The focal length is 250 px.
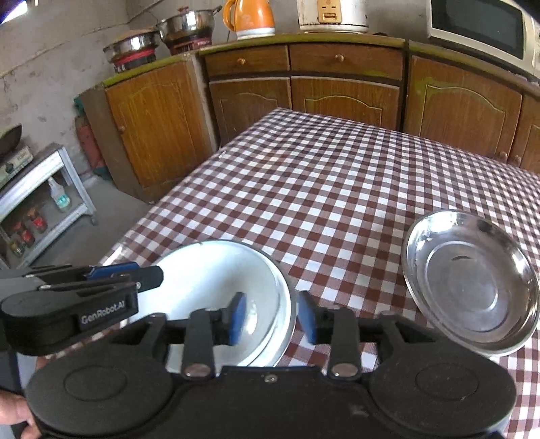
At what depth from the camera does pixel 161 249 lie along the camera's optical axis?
0.33 m

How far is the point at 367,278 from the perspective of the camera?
0.27 meters

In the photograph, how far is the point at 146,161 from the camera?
3.395 ft

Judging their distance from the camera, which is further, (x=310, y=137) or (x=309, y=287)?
(x=310, y=137)

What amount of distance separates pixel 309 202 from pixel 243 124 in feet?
2.40

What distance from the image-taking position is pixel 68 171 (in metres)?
0.91

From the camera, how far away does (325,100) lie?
73.1 centimetres

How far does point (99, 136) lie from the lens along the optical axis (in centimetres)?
106.8

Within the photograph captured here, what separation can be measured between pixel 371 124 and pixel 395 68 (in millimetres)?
211

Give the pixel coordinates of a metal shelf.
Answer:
[44,199]

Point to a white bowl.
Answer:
(209, 287)

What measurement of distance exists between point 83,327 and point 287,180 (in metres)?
0.37

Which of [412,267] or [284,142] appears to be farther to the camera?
[284,142]

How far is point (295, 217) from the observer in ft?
1.16

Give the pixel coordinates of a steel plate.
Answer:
(289, 304)

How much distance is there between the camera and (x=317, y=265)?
29.4cm

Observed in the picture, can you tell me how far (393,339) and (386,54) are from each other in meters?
0.78

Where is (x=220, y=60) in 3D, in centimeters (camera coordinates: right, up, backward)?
(-19.6, 67.8, -78.4)

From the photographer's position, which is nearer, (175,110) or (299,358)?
(299,358)

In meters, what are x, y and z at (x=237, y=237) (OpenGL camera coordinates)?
(-0.046, -0.002, -0.336)
